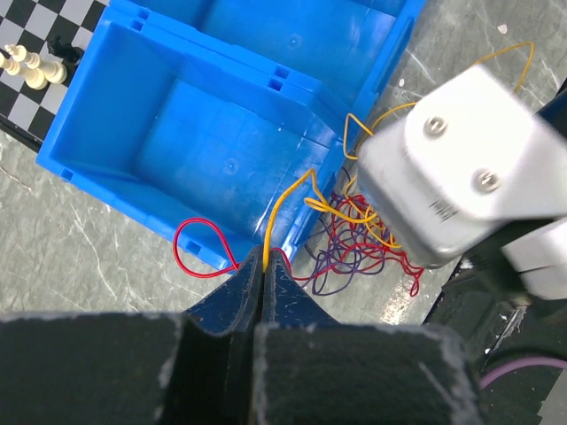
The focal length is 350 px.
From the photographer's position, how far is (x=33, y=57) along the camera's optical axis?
1.224 ft

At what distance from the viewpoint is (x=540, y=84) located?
1.082ft

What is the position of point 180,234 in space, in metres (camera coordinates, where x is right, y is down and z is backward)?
(-0.081, 0.015, -0.275)

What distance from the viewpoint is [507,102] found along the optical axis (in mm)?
89

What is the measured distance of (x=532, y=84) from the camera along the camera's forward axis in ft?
1.086

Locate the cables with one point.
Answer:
(363, 252)

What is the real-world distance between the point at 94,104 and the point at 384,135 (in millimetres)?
311

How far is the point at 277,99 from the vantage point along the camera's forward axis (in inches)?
11.01

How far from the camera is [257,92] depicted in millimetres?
290

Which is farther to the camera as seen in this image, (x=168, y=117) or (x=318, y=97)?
(x=168, y=117)

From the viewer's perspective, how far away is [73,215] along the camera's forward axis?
42.6cm

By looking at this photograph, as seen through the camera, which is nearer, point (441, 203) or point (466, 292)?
point (441, 203)

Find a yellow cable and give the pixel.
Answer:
[277,204]

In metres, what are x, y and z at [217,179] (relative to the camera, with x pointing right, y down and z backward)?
(-0.072, -0.040, -0.387)

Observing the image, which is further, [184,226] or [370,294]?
[370,294]

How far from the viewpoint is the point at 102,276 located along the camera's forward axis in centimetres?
41.5

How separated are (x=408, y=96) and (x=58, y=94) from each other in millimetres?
404

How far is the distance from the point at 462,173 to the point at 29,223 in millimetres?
510

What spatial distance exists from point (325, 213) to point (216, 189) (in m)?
0.123
